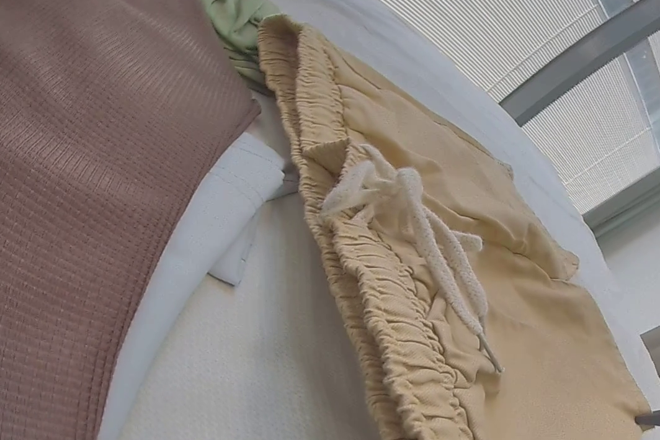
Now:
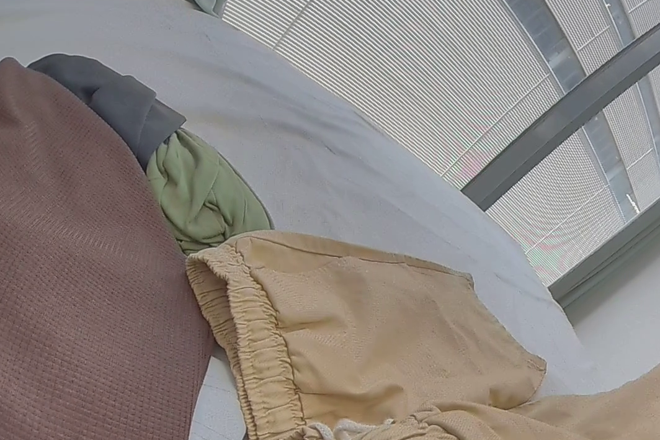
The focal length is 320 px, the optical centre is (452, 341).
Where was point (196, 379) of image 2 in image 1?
[229, 135]
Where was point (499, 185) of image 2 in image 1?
[536, 102]
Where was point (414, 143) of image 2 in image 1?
[449, 52]
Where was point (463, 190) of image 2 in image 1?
[499, 103]
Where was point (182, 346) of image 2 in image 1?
[219, 104]
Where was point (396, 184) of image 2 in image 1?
[432, 74]
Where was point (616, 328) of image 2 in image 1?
[645, 268]
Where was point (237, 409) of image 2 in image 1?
[267, 171]
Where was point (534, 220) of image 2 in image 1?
[570, 144]
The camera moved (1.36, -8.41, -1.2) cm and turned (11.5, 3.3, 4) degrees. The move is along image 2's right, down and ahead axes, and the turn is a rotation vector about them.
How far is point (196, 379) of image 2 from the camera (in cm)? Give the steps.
Match in image 1: (229, 135)
Lens distortion: too large to triangulate
Depth ≈ 13.5 cm
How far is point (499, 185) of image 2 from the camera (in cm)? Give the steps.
Match in image 1: (536, 102)
Lens distortion: too large to triangulate
Depth ≈ 142.3 cm
